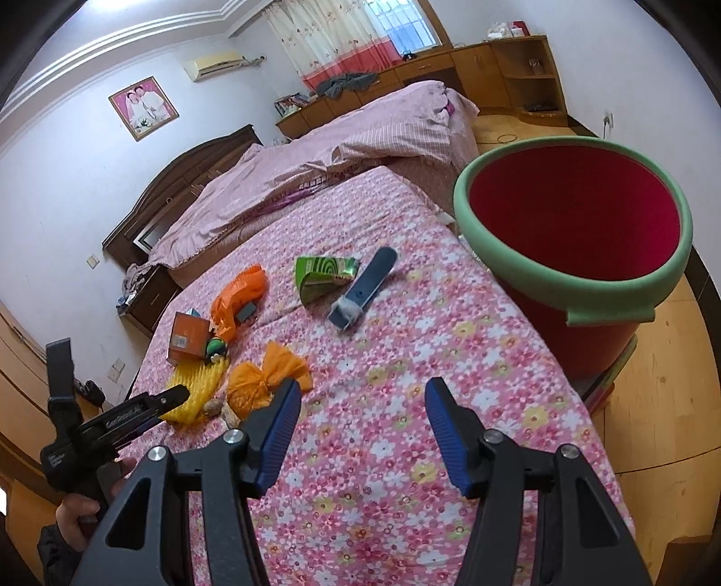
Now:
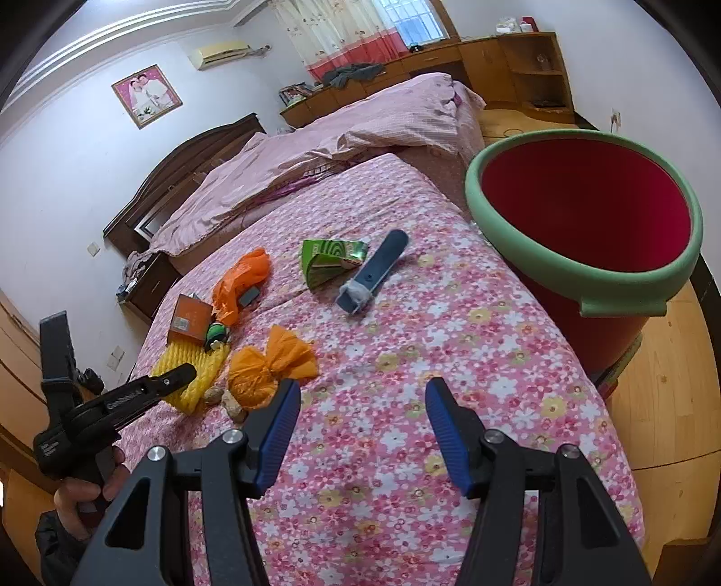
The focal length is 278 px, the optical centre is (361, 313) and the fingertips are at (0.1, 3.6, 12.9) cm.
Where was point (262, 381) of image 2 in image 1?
[259, 394]
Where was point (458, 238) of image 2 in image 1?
[446, 252]
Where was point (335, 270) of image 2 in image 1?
[327, 287]
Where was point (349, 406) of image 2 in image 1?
[340, 418]
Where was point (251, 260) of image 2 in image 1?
[248, 276]
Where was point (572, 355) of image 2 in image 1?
[555, 366]
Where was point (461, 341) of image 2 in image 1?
[446, 355]
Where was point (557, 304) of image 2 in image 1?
[543, 315]
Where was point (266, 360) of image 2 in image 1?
[263, 375]
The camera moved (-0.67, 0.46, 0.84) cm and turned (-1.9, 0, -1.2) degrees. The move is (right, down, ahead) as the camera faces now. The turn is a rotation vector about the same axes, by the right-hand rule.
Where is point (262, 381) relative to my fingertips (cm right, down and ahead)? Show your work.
Same point in image 1: (259, 394)
Lens distortion: small
Without the rotation = (259, 394) rotated by (1.9, 0, 1.2) degrees = (258, 382)
Parallax in x = 258 - 262 = -4 px, too small to triangulate
Estimated depth ~ 18.0 cm
Right of the camera ~ -6.9 cm
Down from the camera ~ 4.7 cm
Offset = (right, down, depth) - fingertips = (-6.9, 4.7, 18.0) - (0.1, 3.6, 12.9) = (-7.0, 1.1, 5.1) cm
Between the fingers? no
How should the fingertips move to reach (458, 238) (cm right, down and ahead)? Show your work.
Same point in image 1: (446, 252)
Lens distortion: too large to triangulate
Estimated depth ~ 20.3 cm
Right of the camera ~ 7.6 cm
Down from the camera ~ -5.9 cm
Offset = (right, down, depth) - fingertips = (7.6, -5.9, 20.3) - (0.1, 3.6, 12.9) = (7.5, -9.5, 7.4) cm
Between the fingers? no
